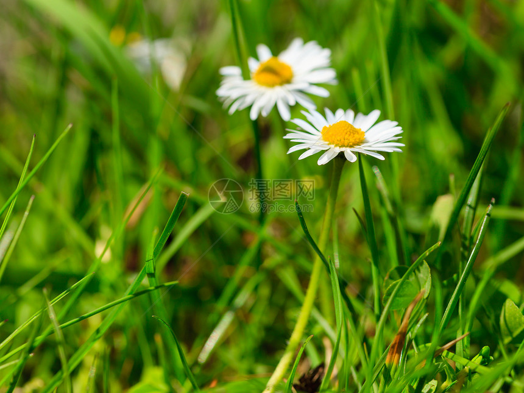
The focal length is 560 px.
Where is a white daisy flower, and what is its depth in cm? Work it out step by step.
Pixel: (278, 80)
Endpoints: (219, 97), (329, 64)
Span in the image = sqrt((329 - 219)^2 + (97 - 64)^2) = 115 px
Real span ≈ 2.7 cm
Distance = focal length * real span / span in the image = 560 * 2.7 / 115 = 13.1 cm
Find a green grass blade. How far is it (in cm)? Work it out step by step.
Pixel: (370, 240)
Endpoints: (361, 154), (376, 339)
Span in the image = sqrt((376 - 361)^2 + (339 - 154)^2) = 186 px
Real span ≈ 3.3 cm
Distance = focal length * real span / span in the image = 560 * 3.3 / 186 = 9.9 cm
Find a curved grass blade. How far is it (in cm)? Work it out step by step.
Pixel: (114, 314)
Endpoints: (48, 392), (187, 195)
Span in the image = sqrt((187 - 48)^2 + (392 - 195)^2) = 241 px
Real span ≈ 4.2 cm
Distance = focal length * real span / span in the image = 560 * 4.2 / 241 = 9.8 cm
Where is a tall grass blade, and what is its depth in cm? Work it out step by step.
Pixel: (472, 176)
Endpoints: (437, 259), (507, 103)
Span in the image = sqrt((507 - 437)^2 + (259 - 103)^2) = 171 px
Real span ≈ 3.0 cm
Distance = focal length * real span / span in the image = 560 * 3.0 / 171 = 9.8 cm
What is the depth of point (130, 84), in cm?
16.0
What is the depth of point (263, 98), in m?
0.127
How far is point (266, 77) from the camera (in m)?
0.129
